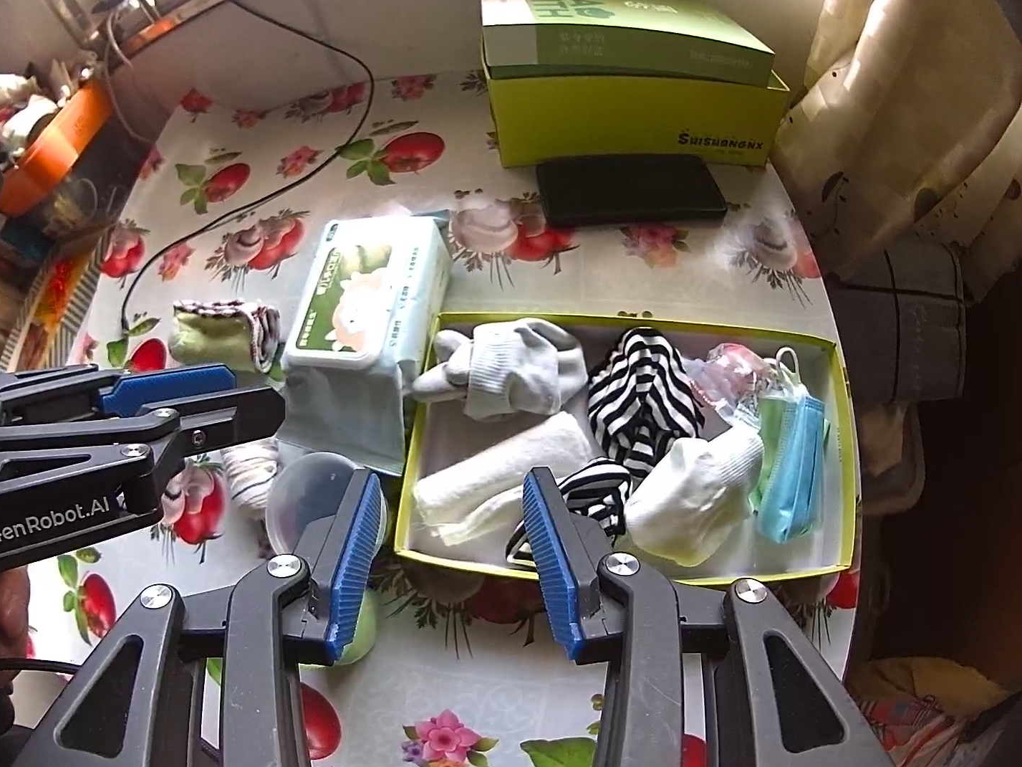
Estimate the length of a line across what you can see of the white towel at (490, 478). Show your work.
Real size ≈ 10.5 cm
Endpoints: (419, 512), (585, 433)
Apparent size = √((585 - 419)² + (512 - 433)²) = 184 px
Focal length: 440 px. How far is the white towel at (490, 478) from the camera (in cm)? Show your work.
Depth = focal length × real size / apparent size = 440 × 10.5 / 184 = 25.1 cm
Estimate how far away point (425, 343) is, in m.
0.271
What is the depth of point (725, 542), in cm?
21.4
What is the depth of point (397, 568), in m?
0.256
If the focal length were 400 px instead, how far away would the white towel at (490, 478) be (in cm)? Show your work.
Depth = focal length × real size / apparent size = 400 × 10.5 / 184 = 22.8 cm
